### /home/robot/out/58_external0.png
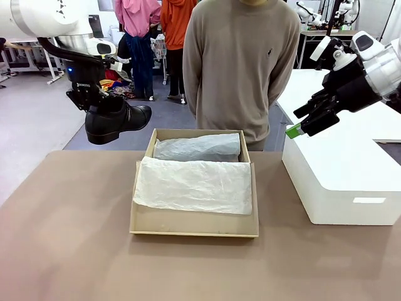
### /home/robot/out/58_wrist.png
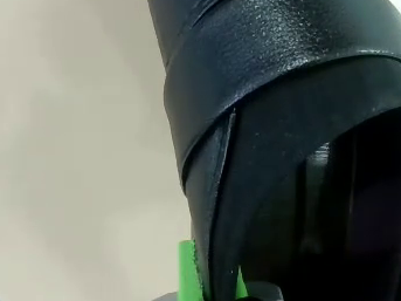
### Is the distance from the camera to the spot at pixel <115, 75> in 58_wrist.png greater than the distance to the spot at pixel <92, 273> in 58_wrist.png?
no

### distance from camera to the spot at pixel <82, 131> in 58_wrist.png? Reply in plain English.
About 14.9 in from the camera.

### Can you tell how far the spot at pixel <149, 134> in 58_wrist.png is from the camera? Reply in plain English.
Looks like 15.2 in.

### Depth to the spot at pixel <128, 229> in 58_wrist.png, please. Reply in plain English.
Looks like 16.7 in.

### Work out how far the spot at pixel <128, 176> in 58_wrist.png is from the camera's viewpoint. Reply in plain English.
Maybe 15.8 in.

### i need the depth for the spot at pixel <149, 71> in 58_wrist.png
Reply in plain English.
About 14.4 in from the camera.

